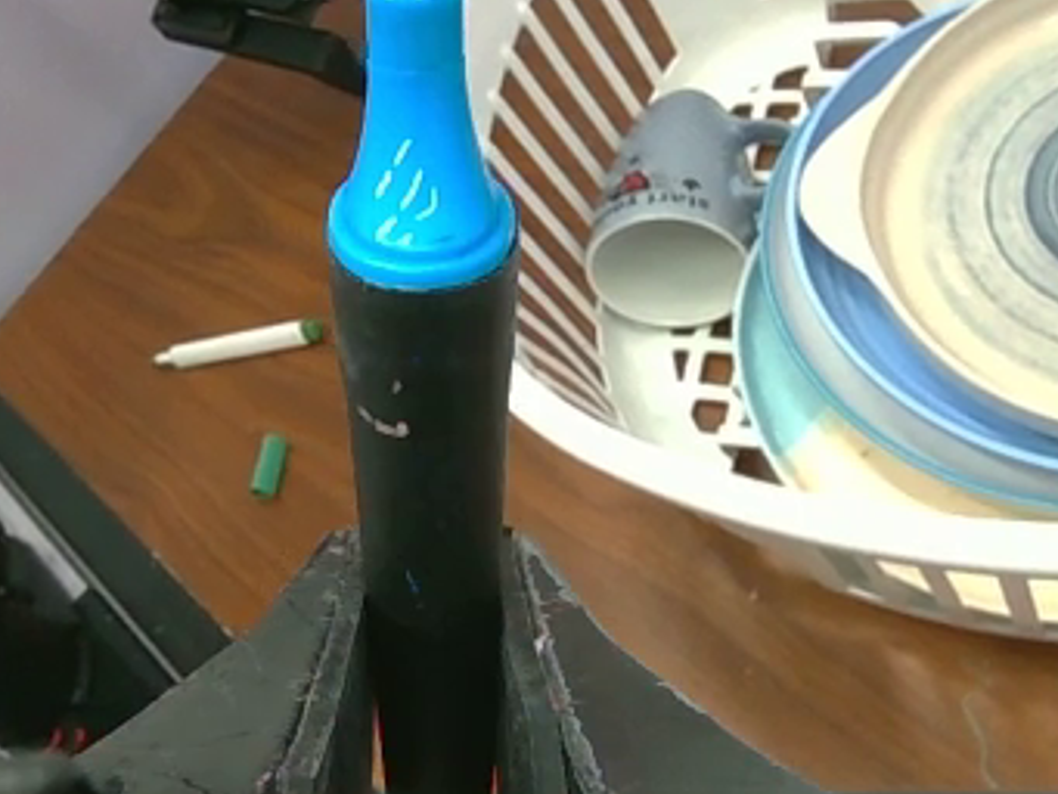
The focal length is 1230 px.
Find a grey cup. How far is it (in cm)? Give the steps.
Location: (674, 231)
Endpoints: (644, 320), (713, 101)
Apparent size = sqrt((713 - 644)^2 + (320 - 101)^2) = 230 px
Real size: about 9.7 cm
Depth = focal length * real size / apparent size = 1230 * 9.7 / 230 = 51.9 cm
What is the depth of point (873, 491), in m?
0.411
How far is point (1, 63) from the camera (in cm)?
74.1
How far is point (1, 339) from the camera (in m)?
0.768
